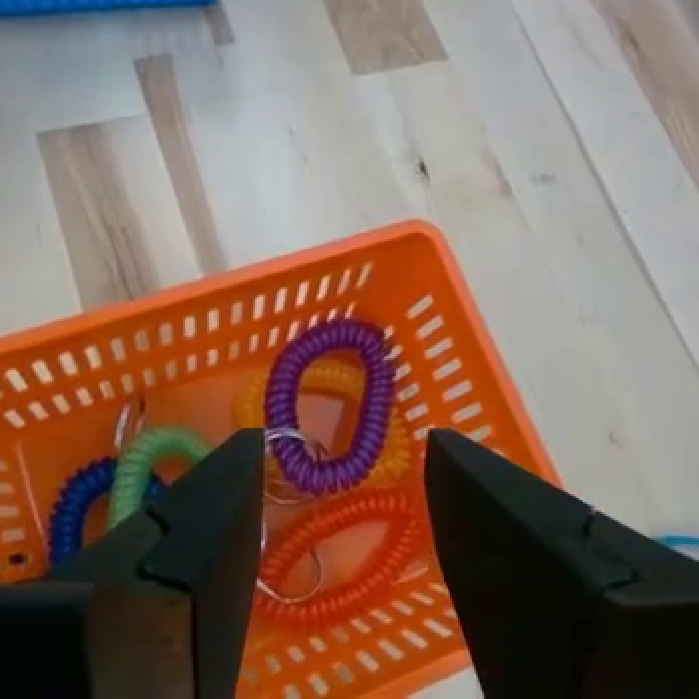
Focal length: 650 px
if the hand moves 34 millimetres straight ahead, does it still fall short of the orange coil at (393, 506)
Yes.
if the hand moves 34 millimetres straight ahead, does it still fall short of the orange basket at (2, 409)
Yes.
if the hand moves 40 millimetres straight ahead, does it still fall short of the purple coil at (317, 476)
Yes.
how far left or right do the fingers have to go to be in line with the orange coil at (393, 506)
Right by 24 millimetres.
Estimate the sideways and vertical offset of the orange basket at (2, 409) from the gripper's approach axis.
Left by 92 millimetres / down by 27 millimetres.
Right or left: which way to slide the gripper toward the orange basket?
Left.
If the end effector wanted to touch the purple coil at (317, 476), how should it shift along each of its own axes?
Left by 2 millimetres / down by 50 millimetres / forward by 72 millimetres.
